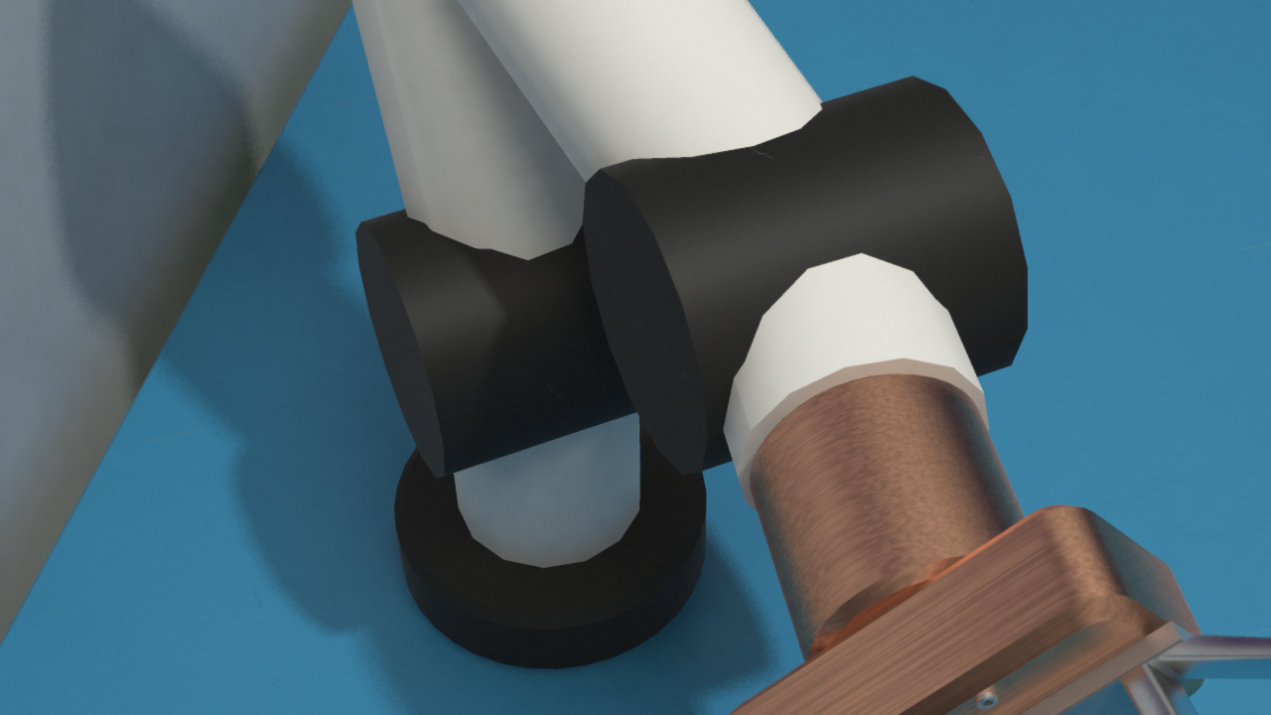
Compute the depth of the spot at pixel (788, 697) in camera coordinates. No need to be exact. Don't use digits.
Fifty centimetres
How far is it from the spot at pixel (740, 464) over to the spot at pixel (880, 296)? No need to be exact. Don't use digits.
Six centimetres
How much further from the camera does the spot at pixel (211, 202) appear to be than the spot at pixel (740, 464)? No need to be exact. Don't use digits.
Forty-three centimetres
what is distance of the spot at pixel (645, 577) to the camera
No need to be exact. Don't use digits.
Seventy-seven centimetres
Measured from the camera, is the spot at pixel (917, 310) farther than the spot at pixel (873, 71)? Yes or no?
No
